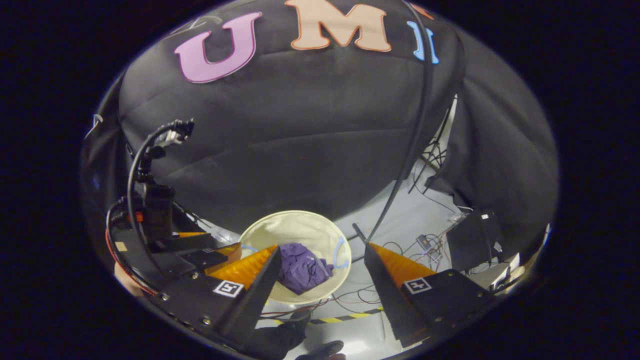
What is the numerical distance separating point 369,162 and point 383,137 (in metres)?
0.146

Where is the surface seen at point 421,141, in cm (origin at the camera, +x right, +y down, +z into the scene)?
(55.4, -26.7, 72.4)

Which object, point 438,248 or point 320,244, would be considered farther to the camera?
point 438,248

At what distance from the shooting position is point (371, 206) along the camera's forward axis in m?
1.057

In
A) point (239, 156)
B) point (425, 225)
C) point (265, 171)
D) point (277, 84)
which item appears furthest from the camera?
point (425, 225)

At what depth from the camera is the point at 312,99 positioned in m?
0.433

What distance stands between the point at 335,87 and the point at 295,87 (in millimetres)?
125

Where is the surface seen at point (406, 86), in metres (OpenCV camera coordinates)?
(0.325, -0.418, 0.432)

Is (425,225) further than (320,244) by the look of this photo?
Yes

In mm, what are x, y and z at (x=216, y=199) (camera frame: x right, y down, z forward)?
(-448, 77, 579)

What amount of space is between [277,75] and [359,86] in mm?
264

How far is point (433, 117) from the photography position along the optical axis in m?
0.590

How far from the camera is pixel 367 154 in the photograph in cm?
65.8

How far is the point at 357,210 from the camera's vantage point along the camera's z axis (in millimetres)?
1036

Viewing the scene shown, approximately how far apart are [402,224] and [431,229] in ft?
0.819

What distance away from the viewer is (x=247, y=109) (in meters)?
0.402

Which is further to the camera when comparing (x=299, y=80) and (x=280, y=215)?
(x=280, y=215)

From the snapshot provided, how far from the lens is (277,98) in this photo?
1.320 feet

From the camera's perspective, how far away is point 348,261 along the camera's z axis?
0.401 m

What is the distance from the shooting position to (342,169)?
0.685 m

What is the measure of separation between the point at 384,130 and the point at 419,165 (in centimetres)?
81.0

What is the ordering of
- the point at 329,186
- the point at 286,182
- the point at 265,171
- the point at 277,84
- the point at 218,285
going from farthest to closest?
the point at 329,186 > the point at 286,182 > the point at 265,171 > the point at 277,84 > the point at 218,285

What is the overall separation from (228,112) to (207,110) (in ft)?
0.249
